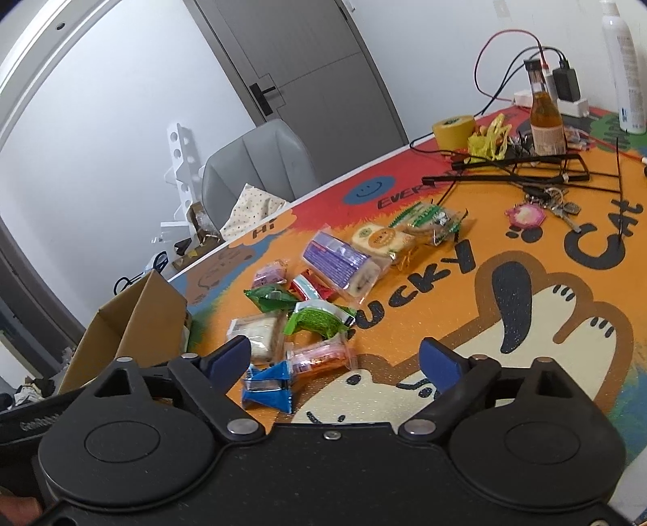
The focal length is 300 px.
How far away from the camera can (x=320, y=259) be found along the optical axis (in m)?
0.352

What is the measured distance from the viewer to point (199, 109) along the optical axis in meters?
1.655

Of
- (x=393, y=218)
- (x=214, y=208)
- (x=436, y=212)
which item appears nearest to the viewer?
(x=436, y=212)

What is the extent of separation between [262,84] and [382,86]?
79.5 centimetres

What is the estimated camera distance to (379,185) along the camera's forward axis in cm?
50.3

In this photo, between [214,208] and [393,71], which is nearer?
[214,208]

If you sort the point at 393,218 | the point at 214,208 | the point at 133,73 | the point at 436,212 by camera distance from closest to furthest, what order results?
the point at 436,212 < the point at 393,218 < the point at 214,208 < the point at 133,73

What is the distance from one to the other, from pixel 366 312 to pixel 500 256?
0.142 m

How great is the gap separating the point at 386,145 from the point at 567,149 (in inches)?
71.61

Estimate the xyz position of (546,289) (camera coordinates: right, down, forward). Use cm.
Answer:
(17.7, 1.9, 20.3)

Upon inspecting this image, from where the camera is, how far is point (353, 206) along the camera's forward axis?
1.580ft

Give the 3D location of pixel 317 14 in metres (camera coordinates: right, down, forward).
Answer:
(-0.094, -1.624, 1.446)

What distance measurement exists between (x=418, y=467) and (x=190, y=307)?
0.508 meters

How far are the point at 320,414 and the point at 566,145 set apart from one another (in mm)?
453

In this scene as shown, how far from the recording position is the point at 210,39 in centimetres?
141.3

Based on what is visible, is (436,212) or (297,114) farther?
(297,114)

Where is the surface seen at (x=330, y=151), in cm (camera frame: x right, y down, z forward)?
(-1.1, -78.7, 195.9)

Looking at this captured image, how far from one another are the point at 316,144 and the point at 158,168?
1123 mm

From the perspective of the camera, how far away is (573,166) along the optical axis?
0.955 ft

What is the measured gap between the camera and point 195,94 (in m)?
1.597

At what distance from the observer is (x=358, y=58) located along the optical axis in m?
1.644

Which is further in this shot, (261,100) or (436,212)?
(261,100)

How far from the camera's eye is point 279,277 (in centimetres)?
37.7
